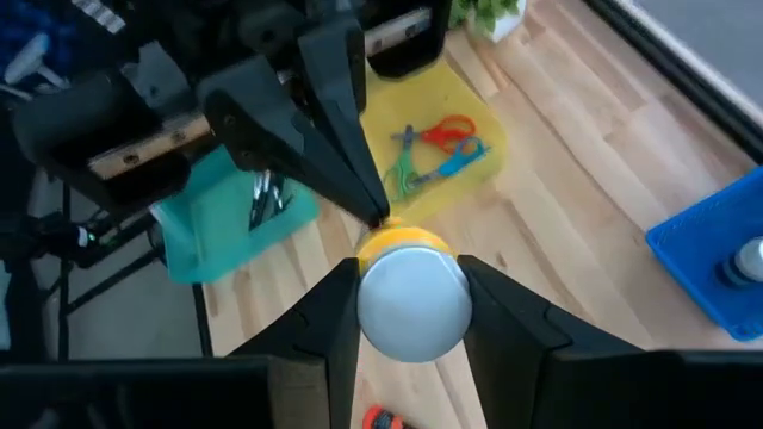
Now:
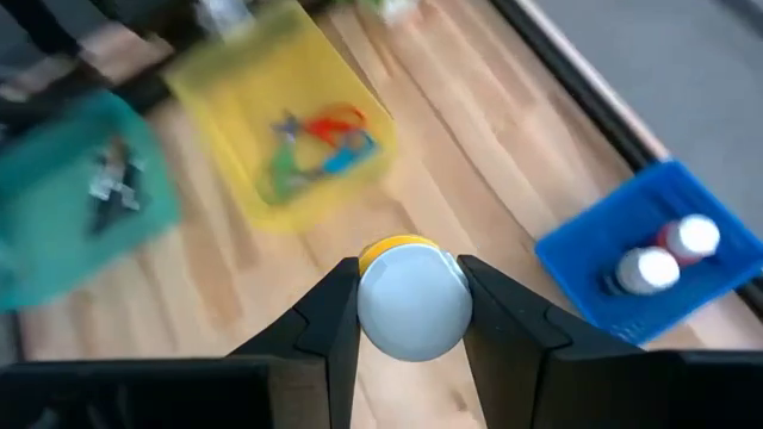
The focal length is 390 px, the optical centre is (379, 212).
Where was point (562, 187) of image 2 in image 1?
[674, 183]
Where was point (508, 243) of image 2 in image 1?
[617, 236]
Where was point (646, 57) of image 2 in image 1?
out of view
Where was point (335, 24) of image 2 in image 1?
[448, 47]
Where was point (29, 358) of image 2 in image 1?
[206, 322]
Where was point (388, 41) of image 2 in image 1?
[496, 58]
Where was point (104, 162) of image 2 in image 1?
[260, 171]
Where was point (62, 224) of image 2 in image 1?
[230, 219]
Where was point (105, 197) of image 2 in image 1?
[261, 197]
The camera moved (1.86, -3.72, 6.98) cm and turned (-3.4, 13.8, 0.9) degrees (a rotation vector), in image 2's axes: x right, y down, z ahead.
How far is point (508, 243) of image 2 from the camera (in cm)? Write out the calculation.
In image 1: (617, 236)
Lens distortion: small
Corrected for the turn = (617, 236) rotated by (3.4, -13.8, -0.9) degrees = (503, 209)
Parallax in y = 209 - 243 = -34 px
Pixels from centre = 209 - 212 = -3 px
Depth = (focal length × move down - pixels from centre × move ahead) / parallax = (390 × (-3.72) - (-3) × 6.98) / (-34) = (-1450.8 - (-20.94)) / (-34) = -1429.86 / (-34) = 42.1 cm
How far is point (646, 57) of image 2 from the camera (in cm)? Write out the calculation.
In image 1: out of view, so can't triangulate
Estimated depth ≈ 132.9 cm
